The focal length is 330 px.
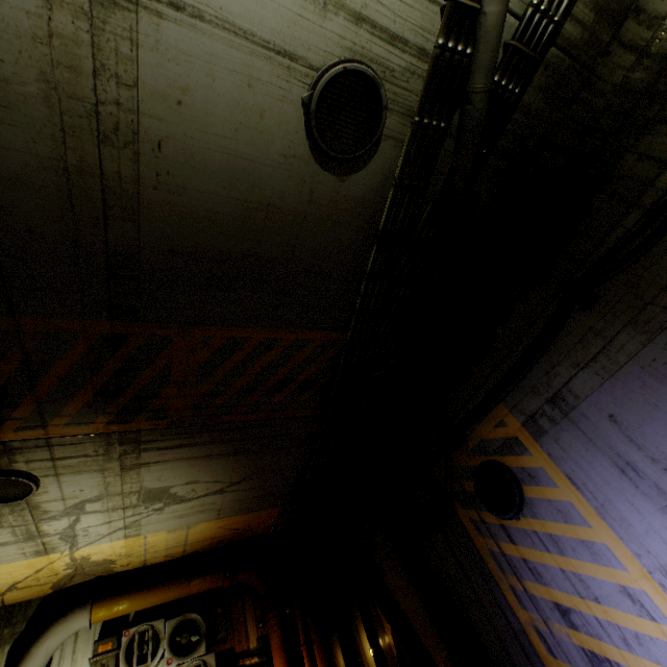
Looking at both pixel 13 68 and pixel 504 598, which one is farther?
pixel 504 598

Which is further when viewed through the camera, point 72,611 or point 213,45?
point 72,611

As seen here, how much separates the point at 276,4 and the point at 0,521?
315 inches

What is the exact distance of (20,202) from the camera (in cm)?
284

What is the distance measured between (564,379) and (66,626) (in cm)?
1045

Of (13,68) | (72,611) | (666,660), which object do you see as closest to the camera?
(13,68)

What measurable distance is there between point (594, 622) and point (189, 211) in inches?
256

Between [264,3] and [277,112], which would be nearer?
[264,3]

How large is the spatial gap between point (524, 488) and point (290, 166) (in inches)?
204

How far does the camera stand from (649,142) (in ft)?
12.0

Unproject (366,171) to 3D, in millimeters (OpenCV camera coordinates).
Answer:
(361, -1781, 3666)

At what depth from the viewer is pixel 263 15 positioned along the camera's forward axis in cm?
259

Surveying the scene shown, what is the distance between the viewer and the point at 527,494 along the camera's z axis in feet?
15.4

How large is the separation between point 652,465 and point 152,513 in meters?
8.12

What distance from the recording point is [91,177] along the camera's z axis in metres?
2.89

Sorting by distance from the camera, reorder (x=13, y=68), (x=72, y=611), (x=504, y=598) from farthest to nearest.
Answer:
(x=72, y=611) → (x=504, y=598) → (x=13, y=68)

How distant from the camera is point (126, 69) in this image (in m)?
2.54

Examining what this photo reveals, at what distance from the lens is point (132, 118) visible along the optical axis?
108 inches

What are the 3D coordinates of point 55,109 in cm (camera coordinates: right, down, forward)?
(-212, -171, 255)

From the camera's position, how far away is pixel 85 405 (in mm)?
4477

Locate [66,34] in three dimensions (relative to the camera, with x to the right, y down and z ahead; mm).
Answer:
(-1866, -2084, 2328)

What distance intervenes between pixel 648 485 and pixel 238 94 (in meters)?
5.59

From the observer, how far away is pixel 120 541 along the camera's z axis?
7.12 m
